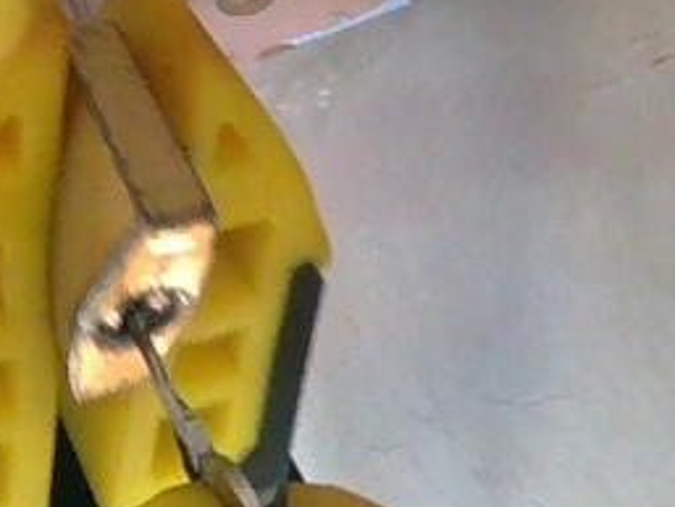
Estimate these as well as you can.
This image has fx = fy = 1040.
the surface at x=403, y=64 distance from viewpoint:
25.3 centimeters
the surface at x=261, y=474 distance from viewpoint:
13.3 centimeters
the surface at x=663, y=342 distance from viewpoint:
18.7 centimeters
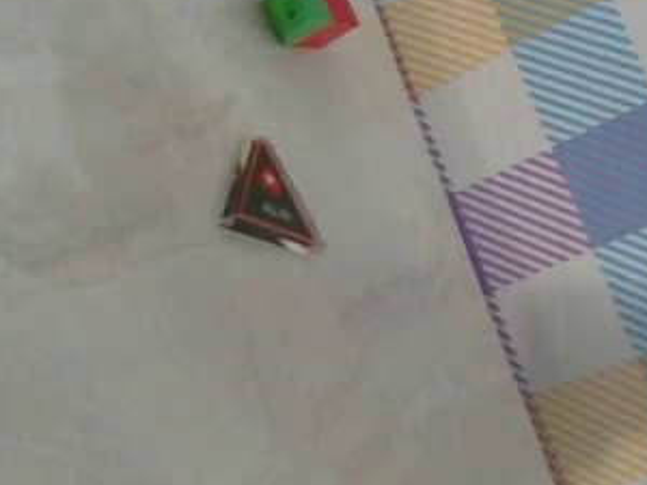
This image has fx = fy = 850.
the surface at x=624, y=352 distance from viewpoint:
62.5 centimeters
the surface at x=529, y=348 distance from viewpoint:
66.4 centimeters
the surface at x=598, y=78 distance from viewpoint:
64.2 centimeters
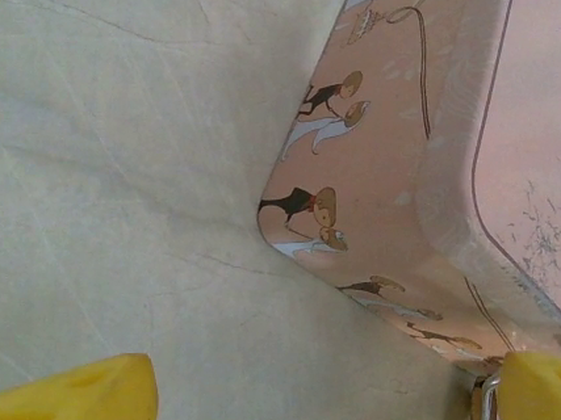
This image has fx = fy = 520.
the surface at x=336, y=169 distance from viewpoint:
16.3 centimeters
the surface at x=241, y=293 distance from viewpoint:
18.3 centimeters
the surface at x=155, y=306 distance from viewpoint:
16.2 centimeters
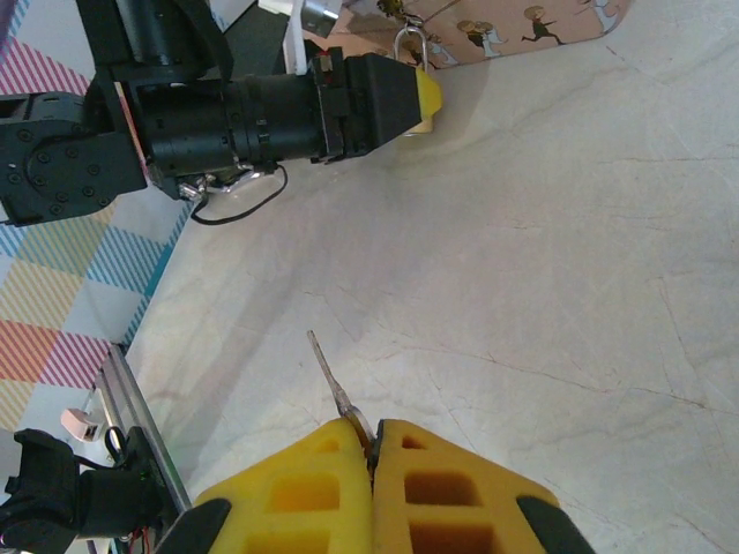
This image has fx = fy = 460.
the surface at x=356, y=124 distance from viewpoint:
28.8 centimeters
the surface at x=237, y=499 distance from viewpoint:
6.3 centimeters
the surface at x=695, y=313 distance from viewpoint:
19.5 centimeters
